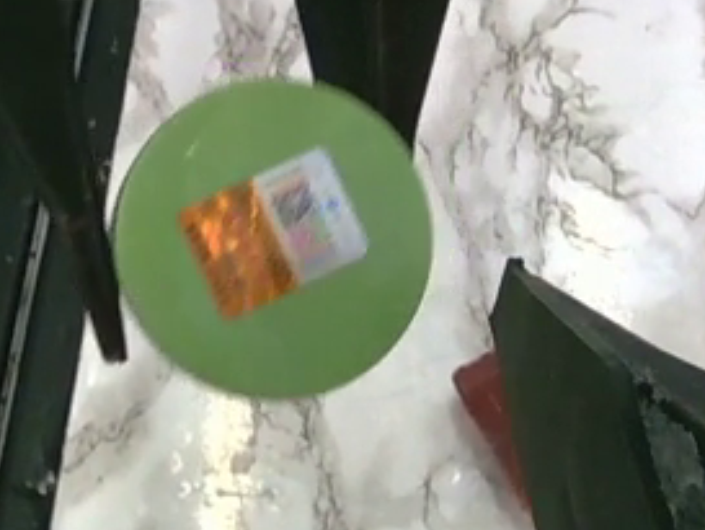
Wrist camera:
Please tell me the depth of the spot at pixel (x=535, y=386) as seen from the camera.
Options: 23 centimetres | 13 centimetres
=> 13 centimetres
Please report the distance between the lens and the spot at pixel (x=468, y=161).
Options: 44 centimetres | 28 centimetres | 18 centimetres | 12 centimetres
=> 44 centimetres
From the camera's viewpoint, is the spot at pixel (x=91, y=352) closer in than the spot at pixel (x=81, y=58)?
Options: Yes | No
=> Yes
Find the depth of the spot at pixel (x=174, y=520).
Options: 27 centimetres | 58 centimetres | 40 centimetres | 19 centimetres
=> 40 centimetres
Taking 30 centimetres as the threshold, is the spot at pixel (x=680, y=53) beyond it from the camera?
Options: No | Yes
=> Yes
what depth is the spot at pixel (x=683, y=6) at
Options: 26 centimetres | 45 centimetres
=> 45 centimetres
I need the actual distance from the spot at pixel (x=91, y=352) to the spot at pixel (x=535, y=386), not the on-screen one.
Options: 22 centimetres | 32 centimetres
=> 32 centimetres
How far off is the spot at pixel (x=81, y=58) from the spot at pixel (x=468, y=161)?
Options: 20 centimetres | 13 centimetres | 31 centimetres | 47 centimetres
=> 20 centimetres
